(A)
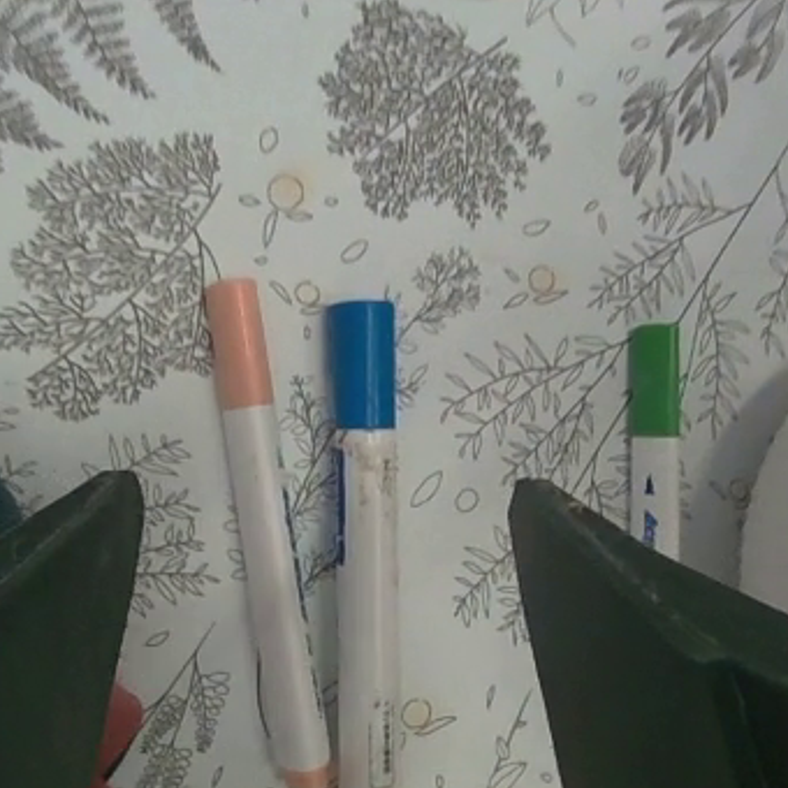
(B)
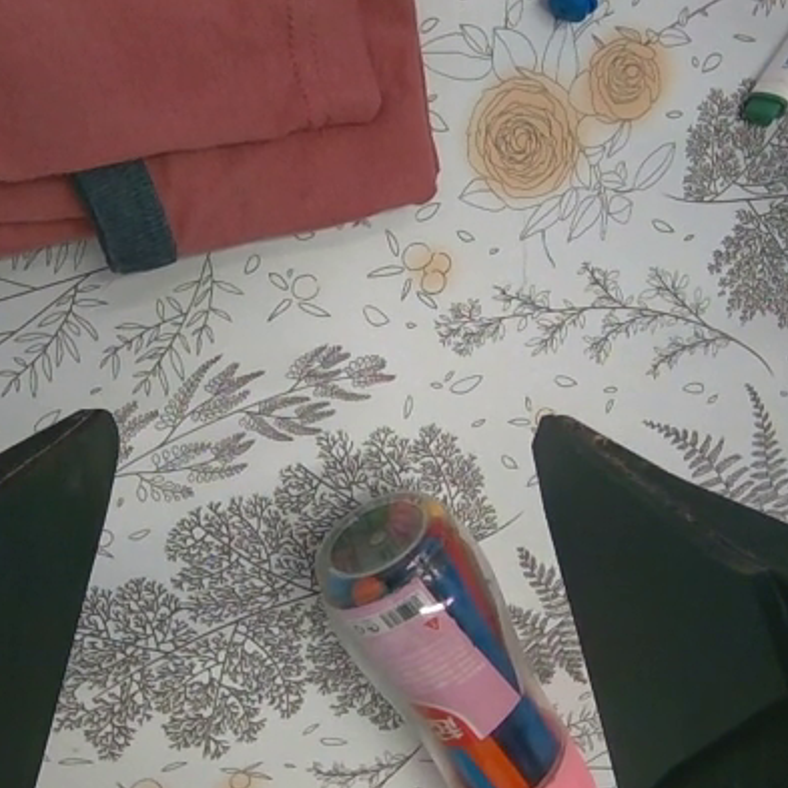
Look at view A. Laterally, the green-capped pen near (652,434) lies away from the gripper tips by 3.4in to the right.
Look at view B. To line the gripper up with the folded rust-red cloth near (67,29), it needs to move 2.4in to the left.
